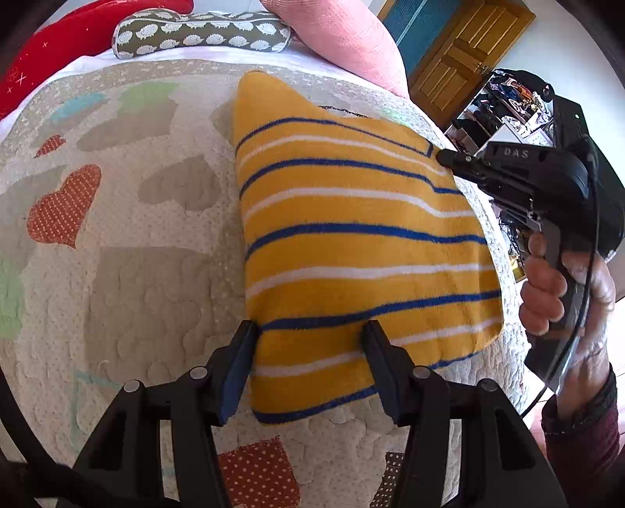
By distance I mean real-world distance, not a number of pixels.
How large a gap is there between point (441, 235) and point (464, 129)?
7.109 feet

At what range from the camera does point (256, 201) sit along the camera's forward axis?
125 mm

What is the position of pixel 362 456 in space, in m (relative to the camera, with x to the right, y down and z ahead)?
(0.034, 0.126, 0.117)

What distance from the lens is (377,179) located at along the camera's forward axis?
139 millimetres

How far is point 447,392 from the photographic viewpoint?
6.1cm

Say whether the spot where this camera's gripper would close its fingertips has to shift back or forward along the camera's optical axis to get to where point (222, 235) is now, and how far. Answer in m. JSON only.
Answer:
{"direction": "forward", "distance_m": 0.027}

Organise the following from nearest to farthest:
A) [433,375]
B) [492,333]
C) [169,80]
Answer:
[433,375], [492,333], [169,80]

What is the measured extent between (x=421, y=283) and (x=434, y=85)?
2904mm

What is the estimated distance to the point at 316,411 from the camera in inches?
3.86

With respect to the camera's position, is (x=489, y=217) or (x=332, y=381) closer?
(x=332, y=381)

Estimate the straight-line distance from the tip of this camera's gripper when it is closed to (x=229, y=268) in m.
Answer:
0.064

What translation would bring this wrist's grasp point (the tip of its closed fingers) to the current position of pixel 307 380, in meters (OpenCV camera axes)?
(-0.001, 0.018, -0.031)

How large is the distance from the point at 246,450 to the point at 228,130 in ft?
0.879

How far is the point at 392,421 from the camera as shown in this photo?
135 mm

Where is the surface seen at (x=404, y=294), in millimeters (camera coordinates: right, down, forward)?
(53, 17, 127)

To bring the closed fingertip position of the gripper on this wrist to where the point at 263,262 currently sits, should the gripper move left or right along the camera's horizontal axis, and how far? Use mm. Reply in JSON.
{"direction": "left", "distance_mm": 23}

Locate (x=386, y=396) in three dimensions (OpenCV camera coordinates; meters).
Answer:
(0.028, 0.050, 0.077)

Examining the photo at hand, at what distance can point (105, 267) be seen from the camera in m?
0.117

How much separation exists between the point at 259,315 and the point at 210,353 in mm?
44

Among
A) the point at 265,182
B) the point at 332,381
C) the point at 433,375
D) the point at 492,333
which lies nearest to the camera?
the point at 433,375

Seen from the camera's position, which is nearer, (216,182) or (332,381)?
(332,381)

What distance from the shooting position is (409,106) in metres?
0.445

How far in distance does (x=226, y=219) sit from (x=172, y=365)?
0.348 feet

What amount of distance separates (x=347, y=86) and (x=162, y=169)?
1.314ft

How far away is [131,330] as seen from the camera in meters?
0.110

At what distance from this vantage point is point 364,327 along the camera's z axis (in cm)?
11.0

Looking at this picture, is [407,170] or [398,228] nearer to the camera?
[398,228]
